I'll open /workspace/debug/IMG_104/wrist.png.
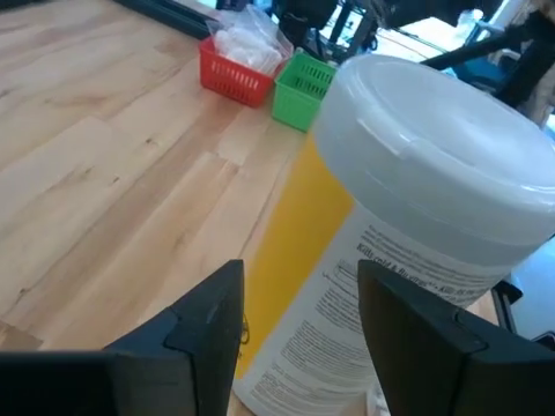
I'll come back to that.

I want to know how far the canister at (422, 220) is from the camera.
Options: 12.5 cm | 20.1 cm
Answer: 12.5 cm
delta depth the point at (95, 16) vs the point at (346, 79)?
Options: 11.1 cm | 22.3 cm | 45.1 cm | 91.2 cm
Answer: 45.1 cm
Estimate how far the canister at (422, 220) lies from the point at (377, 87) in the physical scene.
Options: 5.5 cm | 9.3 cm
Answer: 5.5 cm
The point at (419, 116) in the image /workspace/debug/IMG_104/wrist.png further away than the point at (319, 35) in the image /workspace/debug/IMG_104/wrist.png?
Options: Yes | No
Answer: No
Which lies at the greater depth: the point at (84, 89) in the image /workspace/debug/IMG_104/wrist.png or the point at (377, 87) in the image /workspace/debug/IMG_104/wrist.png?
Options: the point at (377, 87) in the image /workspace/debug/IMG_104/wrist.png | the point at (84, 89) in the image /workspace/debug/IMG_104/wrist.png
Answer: the point at (84, 89) in the image /workspace/debug/IMG_104/wrist.png
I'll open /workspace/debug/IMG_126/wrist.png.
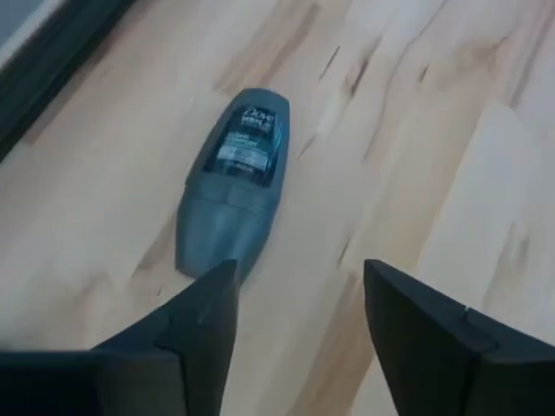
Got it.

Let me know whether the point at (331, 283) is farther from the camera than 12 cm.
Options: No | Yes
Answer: Yes
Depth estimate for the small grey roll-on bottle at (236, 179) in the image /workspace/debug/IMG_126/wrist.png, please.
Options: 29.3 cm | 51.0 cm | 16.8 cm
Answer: 16.8 cm
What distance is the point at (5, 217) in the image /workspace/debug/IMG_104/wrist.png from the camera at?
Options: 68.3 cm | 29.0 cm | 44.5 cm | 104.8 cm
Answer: 29.0 cm
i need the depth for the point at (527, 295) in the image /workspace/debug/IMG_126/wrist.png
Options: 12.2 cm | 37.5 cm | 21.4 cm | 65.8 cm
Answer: 21.4 cm
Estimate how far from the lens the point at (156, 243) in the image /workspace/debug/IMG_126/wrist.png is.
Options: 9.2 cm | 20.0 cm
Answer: 20.0 cm
